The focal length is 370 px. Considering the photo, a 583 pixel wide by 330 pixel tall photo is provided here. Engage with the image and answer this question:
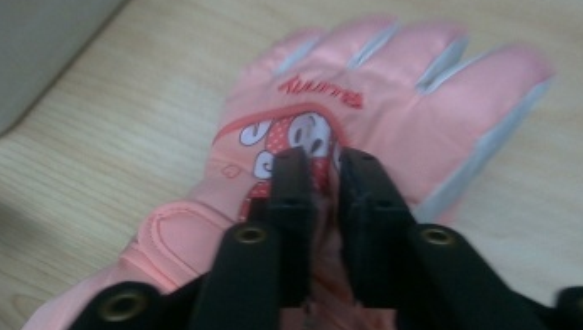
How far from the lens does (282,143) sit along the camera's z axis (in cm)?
13.7

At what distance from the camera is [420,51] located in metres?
0.16

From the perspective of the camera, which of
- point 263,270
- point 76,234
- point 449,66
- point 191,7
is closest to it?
point 263,270

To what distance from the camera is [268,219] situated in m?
0.08

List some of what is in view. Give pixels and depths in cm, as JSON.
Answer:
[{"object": "pink glove", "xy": [368, 79], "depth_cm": 15.7}]

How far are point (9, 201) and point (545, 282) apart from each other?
0.28 m

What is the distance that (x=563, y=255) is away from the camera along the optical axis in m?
0.18

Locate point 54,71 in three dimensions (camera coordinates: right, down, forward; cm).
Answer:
(-14.8, -5.8, 22.4)

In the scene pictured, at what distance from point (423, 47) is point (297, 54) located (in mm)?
57

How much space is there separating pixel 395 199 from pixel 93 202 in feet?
0.57

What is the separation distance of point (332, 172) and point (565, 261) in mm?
137

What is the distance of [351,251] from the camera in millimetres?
84

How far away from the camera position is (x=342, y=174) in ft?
0.34

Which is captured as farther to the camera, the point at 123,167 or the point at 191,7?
the point at 191,7

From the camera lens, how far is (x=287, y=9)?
252mm

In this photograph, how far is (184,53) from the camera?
237 millimetres

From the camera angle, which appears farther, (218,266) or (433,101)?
(433,101)

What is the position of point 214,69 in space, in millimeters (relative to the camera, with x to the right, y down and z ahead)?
(-49, -60, 231)
